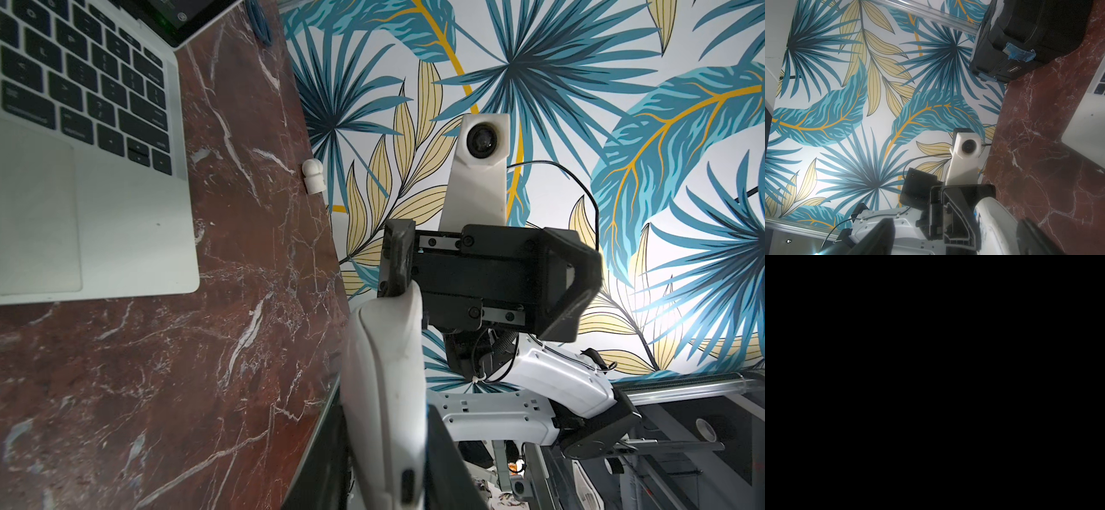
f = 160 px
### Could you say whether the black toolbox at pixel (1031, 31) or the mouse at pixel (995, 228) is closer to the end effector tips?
the mouse

